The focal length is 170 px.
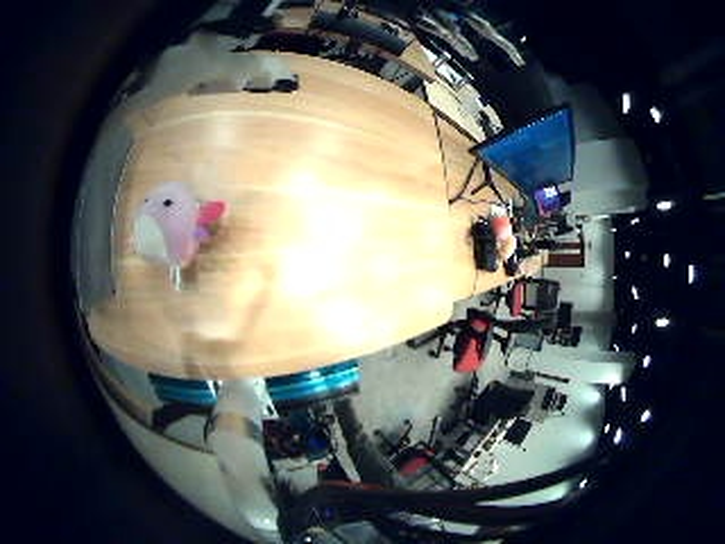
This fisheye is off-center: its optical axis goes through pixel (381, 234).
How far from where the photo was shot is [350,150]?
12.55 inches

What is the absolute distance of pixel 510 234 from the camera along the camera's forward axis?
635 millimetres

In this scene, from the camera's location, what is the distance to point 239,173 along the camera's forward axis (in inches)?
8.39

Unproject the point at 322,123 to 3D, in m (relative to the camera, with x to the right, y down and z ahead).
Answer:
(-0.111, -0.253, 0.289)

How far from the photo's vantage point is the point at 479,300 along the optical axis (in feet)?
6.067

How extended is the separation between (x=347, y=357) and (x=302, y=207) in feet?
0.950

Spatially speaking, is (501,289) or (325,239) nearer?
(325,239)

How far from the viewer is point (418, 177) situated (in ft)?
1.354

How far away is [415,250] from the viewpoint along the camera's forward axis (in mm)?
392

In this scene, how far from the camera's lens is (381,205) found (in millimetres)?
351

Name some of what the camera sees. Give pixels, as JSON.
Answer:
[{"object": "blue screen", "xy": [526, 148]}]

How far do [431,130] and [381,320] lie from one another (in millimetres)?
573

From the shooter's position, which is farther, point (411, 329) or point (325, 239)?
point (411, 329)

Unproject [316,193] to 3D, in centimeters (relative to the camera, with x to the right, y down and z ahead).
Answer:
(-10.8, -9.4, 28.1)

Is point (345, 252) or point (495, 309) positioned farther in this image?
point (495, 309)

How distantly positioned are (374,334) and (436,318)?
18.9cm

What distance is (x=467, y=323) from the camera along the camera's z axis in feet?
3.297

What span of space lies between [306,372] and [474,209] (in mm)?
786
